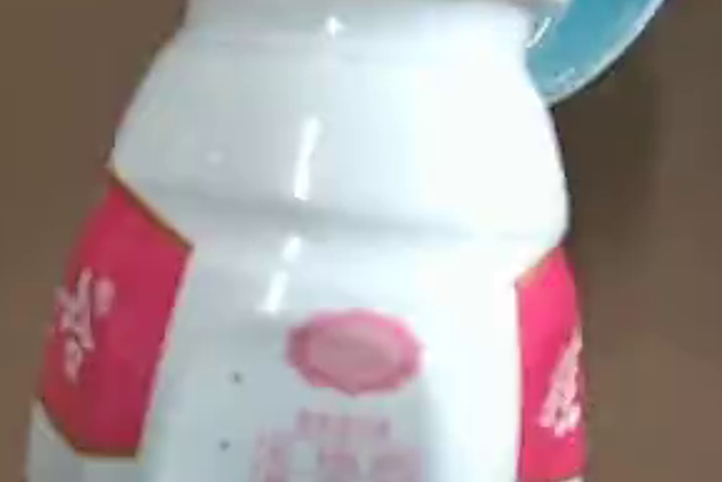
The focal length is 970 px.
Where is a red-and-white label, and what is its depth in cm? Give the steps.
Position in the image: (126, 263)
Endpoints: (77, 448), (142, 202)
Size in the image = √((142 − 77)² + (448 − 202)²) = 254 px
True size ≈ 2.3 cm
Depth = focal length × true size / size in the image = 970 × 2.3 / 254 = 8.8 cm
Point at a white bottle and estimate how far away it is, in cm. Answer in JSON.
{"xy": [311, 435], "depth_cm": 8.3}
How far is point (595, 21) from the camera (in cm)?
15.4
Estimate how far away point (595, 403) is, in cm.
23.1
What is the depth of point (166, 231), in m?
0.086
